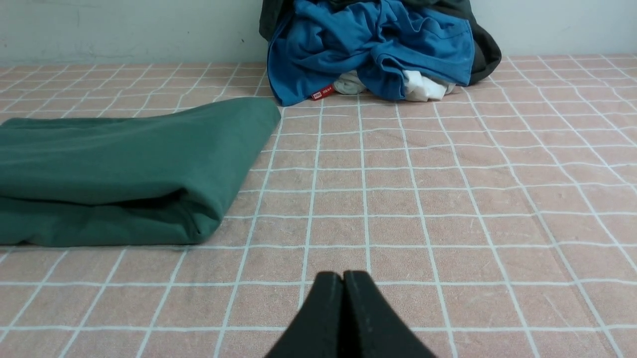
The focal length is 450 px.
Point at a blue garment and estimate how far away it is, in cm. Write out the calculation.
Location: (379, 39)
Endpoints: (268, 54), (473, 44)
Span in pixels = √((473 - 268)² + (54 - 44)²) = 205 px
True span ≈ 27.1 cm
Depth = focal length × true span / span in pixels = 450 × 27.1 / 205 = 59.5 cm
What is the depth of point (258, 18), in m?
0.723
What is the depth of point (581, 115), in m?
0.547
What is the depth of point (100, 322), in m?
0.310
